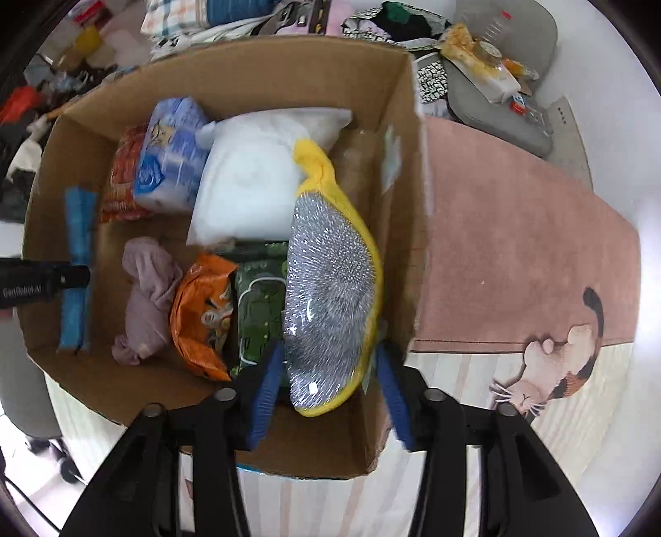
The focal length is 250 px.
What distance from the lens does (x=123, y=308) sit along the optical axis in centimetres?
21.2

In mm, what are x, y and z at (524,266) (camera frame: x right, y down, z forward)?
(221, -15, 225)

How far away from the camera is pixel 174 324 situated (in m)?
0.165

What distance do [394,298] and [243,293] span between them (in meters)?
0.098

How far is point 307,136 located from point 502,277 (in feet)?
0.761

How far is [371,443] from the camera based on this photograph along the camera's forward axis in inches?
4.73

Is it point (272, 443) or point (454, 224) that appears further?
point (454, 224)

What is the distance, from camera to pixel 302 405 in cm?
11.5

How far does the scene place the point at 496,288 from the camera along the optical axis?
0.736ft

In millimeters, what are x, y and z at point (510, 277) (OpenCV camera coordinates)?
(197, -3, 224)

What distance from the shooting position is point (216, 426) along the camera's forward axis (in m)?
0.059

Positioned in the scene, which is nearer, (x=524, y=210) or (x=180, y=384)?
(x=180, y=384)

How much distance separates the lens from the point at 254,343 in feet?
0.523

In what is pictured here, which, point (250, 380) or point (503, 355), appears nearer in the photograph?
point (250, 380)

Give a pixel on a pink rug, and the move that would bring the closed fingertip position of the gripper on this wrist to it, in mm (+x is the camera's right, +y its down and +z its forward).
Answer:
(517, 248), offset (207, -71, 95)

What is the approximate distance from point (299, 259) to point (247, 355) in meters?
0.085

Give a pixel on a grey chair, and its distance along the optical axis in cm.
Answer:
(496, 109), 51.7 cm

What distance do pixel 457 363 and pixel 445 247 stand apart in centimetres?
11.8

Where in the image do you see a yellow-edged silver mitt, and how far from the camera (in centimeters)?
(331, 289), 11.0 centimeters

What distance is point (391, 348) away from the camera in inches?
4.24
